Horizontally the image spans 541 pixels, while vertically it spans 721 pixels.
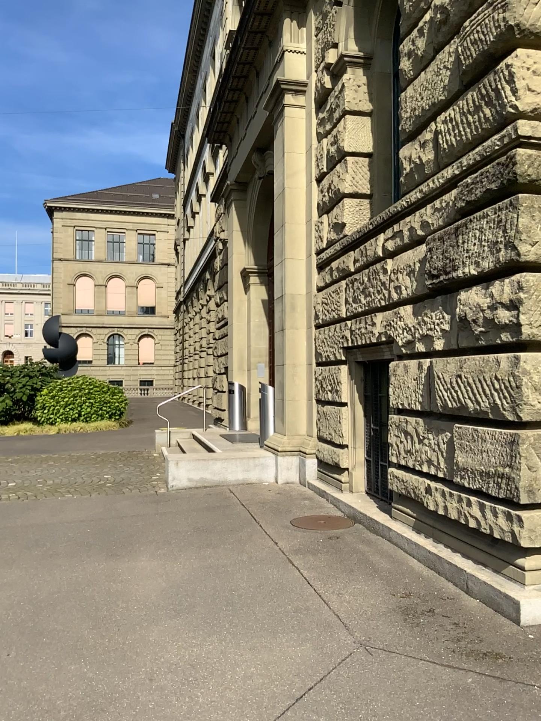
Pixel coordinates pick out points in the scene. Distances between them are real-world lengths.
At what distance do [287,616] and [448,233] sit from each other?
9.89ft

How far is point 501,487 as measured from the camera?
13.0ft

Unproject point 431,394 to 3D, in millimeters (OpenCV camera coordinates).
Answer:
(1306, 337, 4867)

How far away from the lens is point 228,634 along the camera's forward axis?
3508 millimetres

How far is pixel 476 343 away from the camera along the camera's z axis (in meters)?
4.30

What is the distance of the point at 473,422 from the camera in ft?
14.0

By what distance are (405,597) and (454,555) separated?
65 cm

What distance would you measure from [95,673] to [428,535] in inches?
111

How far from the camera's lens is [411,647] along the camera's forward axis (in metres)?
3.35

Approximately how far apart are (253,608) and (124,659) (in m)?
0.93

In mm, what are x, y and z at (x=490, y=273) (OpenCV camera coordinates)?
(1526, -549, 4164)

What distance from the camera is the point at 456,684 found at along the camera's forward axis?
9.76 ft

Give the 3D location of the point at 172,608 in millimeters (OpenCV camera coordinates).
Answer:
(-617, 1619, 3814)

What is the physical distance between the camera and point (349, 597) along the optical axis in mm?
4004

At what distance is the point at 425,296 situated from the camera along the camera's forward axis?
4996 mm

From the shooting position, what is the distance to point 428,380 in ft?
16.1
